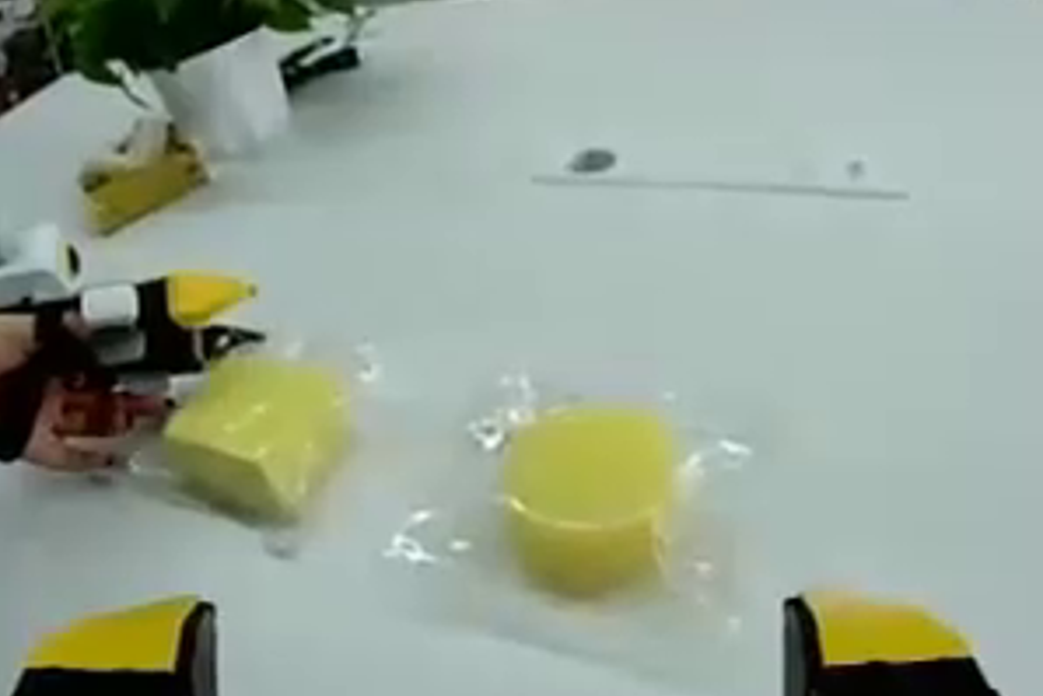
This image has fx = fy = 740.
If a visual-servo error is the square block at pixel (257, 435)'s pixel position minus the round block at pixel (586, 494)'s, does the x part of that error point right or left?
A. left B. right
A.
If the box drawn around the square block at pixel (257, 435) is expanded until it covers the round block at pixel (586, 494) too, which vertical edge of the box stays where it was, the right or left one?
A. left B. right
A.
